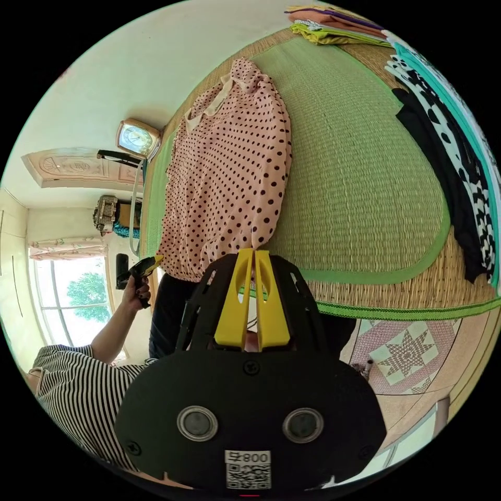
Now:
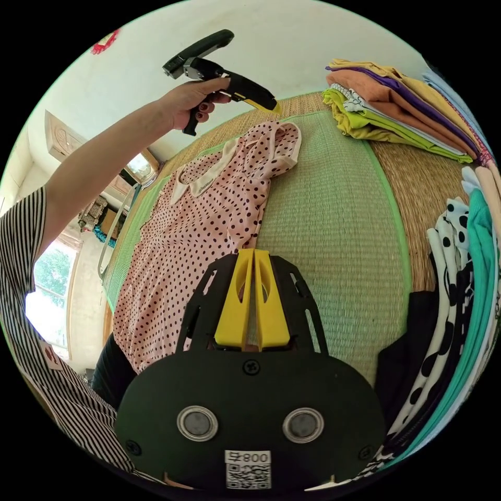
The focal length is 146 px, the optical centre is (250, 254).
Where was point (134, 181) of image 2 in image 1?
[139, 160]
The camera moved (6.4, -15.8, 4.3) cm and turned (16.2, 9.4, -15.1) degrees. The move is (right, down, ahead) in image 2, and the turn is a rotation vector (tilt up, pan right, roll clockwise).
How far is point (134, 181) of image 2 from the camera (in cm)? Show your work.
Same point in image 1: (139, 160)
Lens distortion: too large to triangulate
Depth by eye: about 83.9 cm
